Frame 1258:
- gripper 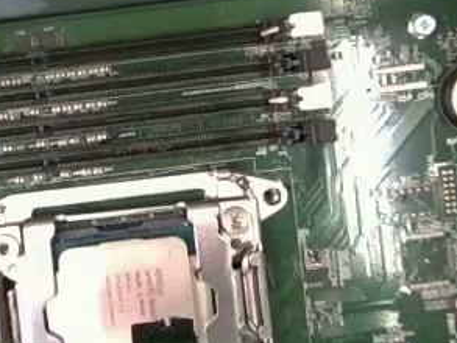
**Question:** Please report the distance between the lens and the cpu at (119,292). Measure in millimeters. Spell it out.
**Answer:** One hundred eighty-five millimetres.

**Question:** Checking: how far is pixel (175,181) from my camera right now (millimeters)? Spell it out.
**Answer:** One hundred ninety millimetres.

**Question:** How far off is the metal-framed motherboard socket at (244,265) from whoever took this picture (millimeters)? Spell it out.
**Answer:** One hundred ninety-one millimetres.

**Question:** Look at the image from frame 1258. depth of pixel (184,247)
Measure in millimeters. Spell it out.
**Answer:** One hundred eighty-six millimetres.

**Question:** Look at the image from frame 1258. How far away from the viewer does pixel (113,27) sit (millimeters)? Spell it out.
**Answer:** One hundred eighty-three millimetres.

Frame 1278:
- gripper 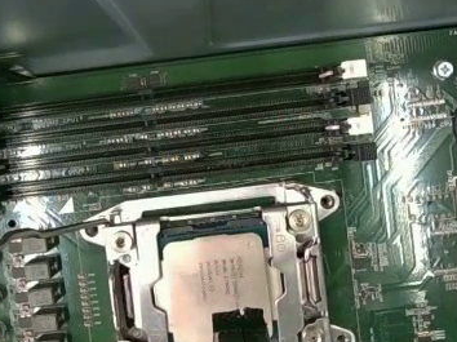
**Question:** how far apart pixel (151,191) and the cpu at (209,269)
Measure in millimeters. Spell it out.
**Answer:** Thirty-eight millimetres.

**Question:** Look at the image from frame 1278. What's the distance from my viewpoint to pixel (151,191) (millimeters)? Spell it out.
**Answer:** Two hundred three millimetres.

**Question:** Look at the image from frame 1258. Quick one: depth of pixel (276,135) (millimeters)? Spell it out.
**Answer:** One hundred ninety-three millimetres.

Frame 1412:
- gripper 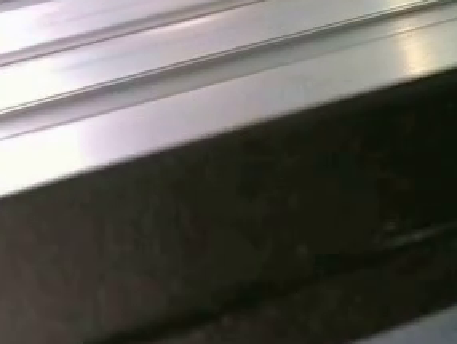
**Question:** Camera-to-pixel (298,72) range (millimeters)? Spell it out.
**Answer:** Two hundred five millimetres.

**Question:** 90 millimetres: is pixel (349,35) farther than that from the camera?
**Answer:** Yes.

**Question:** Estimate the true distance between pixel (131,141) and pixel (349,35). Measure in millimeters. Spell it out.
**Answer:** Seventy-seven millimetres.

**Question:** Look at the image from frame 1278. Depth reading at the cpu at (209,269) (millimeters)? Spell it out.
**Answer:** One hundred ninety-nine millimetres.

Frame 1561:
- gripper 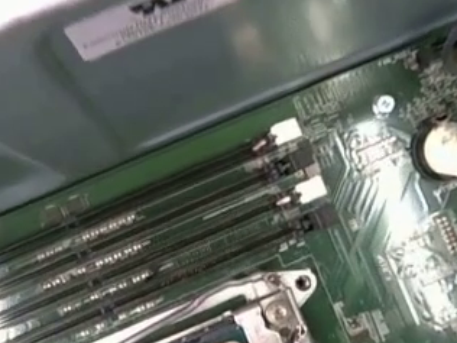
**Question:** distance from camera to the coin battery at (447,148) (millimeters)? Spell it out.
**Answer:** Two hundred three millimetres.

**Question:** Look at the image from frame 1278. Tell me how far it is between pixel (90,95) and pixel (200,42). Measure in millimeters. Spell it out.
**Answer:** Fifty-three millimetres.

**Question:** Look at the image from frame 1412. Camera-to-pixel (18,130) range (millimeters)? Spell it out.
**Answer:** Two hundred four millimetres.

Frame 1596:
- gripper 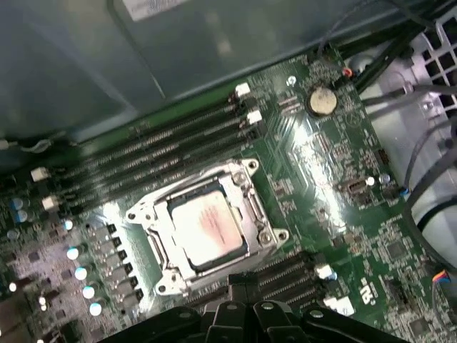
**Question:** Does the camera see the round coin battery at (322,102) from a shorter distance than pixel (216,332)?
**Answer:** No.

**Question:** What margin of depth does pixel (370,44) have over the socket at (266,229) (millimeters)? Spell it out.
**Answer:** Thirty-two millimetres.

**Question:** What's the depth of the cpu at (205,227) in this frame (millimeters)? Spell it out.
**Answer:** One hundred ninety-seven millimetres.

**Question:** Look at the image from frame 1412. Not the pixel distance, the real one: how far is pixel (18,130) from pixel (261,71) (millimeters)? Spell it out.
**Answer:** Seventy-six millimetres.

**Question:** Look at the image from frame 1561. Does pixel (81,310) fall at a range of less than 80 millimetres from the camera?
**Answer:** No.

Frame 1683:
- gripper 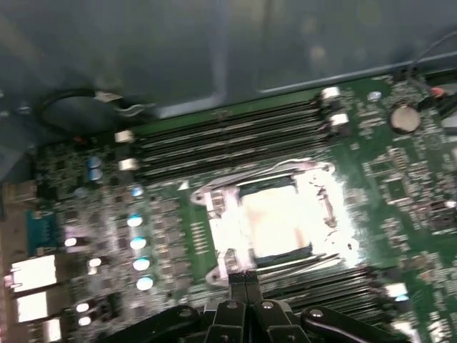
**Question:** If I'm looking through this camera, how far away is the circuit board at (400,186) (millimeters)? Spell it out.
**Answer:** Two hundred two millimetres.

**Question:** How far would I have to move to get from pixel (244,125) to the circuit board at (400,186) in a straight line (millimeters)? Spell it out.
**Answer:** One hundred twenty-one millimetres.

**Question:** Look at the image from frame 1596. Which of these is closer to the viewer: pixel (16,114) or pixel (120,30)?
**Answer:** Pixel (120,30).

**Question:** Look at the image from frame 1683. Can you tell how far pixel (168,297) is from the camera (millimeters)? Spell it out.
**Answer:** One hundred eighty-eight millimetres.

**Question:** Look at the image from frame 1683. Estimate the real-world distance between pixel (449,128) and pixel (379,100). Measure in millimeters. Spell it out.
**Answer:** Sixty-three millimetres.

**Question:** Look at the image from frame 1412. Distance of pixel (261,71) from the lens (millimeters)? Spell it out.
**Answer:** Two hundred five millimetres.

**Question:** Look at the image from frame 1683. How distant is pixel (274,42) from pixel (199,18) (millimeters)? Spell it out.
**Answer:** Forty-seven millimetres.

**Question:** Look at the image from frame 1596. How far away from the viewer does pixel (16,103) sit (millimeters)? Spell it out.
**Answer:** One hundred thirty-one millimetres.

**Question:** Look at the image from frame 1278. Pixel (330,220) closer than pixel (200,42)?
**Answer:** No.

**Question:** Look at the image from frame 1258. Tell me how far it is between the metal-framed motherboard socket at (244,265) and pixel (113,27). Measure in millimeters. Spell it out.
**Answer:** Eighty-two millimetres.

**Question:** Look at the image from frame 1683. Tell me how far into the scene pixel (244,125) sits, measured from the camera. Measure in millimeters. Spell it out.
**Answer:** Two hundred ten millimetres.

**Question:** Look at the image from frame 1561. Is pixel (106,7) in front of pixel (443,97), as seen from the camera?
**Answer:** Yes.

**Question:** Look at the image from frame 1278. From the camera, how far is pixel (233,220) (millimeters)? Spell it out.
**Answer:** Two hundred one millimetres.

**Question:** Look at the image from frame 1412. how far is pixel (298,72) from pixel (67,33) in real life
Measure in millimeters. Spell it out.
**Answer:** Seventy-three millimetres.

